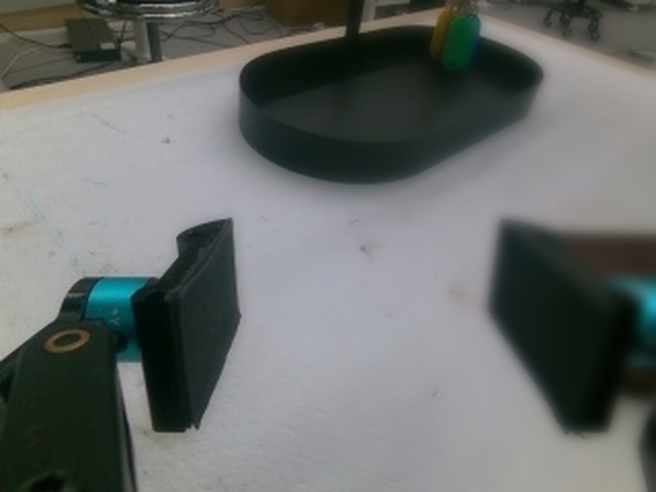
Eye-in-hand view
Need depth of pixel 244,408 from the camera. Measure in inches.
~6.5 in
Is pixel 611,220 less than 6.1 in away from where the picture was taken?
No
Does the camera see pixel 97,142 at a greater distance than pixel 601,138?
No
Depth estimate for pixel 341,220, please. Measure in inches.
~10.0 in
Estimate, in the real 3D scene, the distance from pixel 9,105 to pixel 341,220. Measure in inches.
~9.9 in
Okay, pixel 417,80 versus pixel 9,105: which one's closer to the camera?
Pixel 9,105
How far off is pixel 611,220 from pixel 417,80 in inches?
~8.6 in
